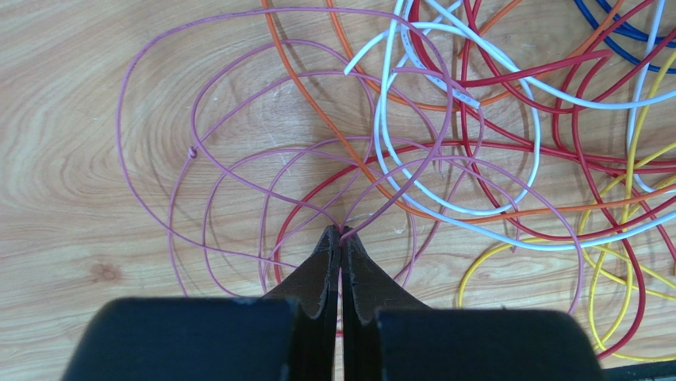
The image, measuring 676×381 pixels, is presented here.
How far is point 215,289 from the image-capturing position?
0.172 m

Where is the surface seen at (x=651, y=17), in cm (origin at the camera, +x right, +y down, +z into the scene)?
(10.9, -6.2, 12.0)

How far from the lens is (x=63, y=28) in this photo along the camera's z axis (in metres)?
0.129

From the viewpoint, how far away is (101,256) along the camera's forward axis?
167 mm

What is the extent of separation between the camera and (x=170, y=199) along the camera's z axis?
154 millimetres

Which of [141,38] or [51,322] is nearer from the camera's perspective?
[141,38]

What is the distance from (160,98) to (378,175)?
94 mm

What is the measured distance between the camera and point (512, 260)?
160mm

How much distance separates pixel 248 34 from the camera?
5.01 inches

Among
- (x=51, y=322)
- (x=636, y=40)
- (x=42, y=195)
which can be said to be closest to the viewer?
(x=636, y=40)

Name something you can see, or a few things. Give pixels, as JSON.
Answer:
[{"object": "thin pink cable", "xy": [193, 151]}]

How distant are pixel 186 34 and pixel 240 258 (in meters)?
0.099

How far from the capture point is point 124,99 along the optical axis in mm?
138

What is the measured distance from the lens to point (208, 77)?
0.438 feet

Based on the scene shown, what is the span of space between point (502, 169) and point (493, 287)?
6.2 cm

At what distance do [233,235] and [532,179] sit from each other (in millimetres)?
132

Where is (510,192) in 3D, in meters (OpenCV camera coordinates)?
(0.072, 0.000, 0.147)

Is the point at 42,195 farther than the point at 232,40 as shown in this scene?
Yes
